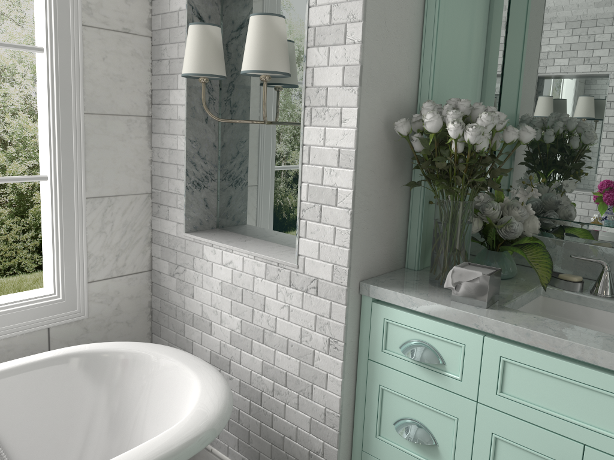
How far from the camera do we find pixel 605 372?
4.49ft

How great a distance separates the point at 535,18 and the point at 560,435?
1514mm

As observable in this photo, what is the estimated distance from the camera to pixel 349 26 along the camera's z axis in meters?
1.71

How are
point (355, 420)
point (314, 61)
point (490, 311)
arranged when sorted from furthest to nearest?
point (355, 420) > point (314, 61) > point (490, 311)

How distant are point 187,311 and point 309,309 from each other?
0.77 meters

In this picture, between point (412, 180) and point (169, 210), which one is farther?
point (169, 210)

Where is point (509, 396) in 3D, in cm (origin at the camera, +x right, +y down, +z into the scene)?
(59, 55, 154)

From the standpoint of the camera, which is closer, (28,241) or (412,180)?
(412,180)

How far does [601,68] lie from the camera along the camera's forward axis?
6.37 ft

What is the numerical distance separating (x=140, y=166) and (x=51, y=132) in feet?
1.42

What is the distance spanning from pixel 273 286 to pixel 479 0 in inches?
55.1

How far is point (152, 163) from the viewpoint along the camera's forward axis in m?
2.55

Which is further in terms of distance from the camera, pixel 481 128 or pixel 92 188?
pixel 92 188

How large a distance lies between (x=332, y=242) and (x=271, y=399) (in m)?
0.74

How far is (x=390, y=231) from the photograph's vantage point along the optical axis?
6.45 ft

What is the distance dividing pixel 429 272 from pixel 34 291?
5.50 ft

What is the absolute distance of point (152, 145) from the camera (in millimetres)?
2531

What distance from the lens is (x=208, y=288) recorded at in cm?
233

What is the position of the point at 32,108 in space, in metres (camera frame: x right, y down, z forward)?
(-3.57, -1.29, 6.90)

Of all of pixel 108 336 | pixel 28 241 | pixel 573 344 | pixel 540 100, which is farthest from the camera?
pixel 28 241

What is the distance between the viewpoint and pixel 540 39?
2074 mm

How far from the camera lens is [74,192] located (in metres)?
2.29

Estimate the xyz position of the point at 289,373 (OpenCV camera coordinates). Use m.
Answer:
(-0.07, 0.64, 2.04)
